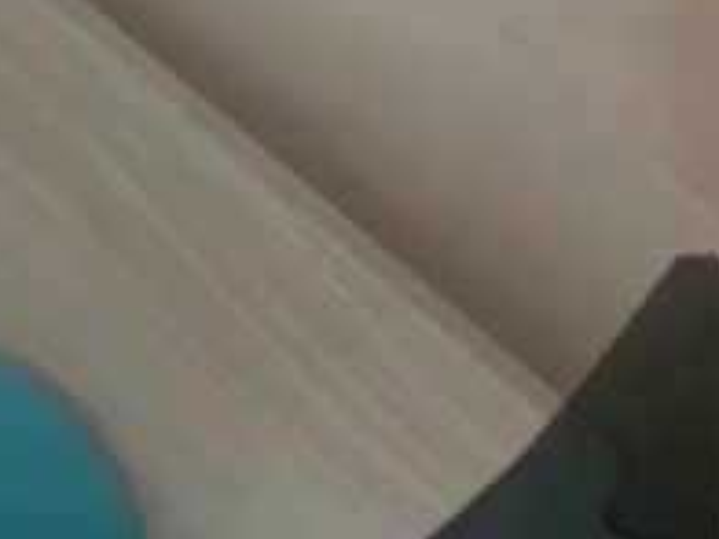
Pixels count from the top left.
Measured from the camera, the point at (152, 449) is 25.4 centimeters away.
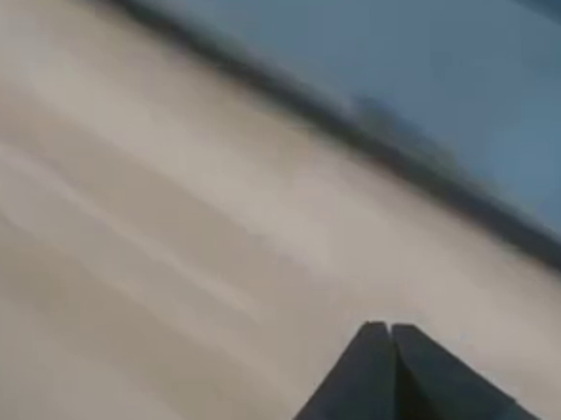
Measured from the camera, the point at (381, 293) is 46.7 centimeters away.
